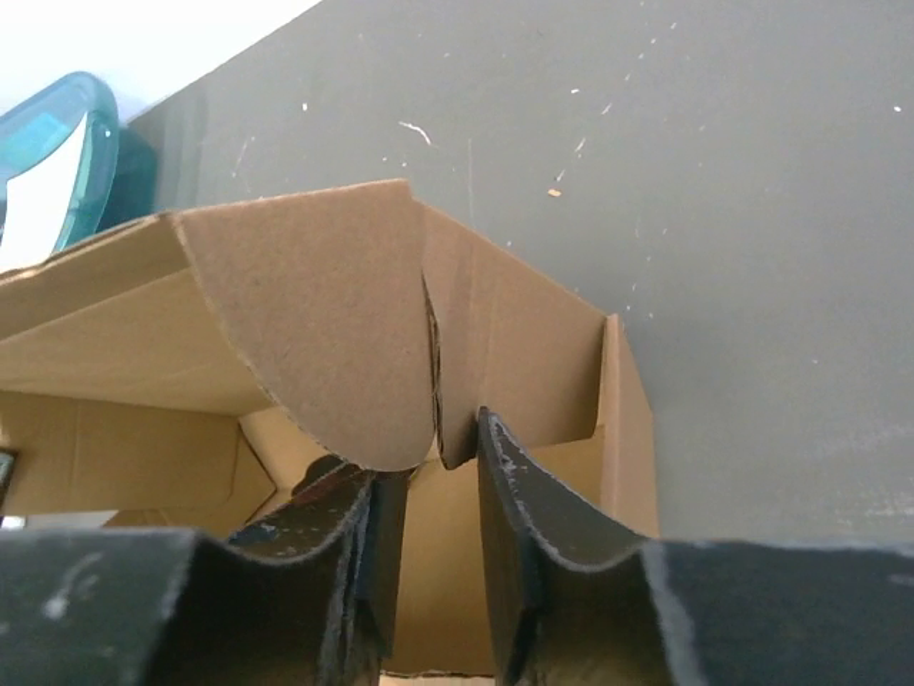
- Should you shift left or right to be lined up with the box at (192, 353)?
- Left.
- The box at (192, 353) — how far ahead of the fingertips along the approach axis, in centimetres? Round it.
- 5 centimetres.
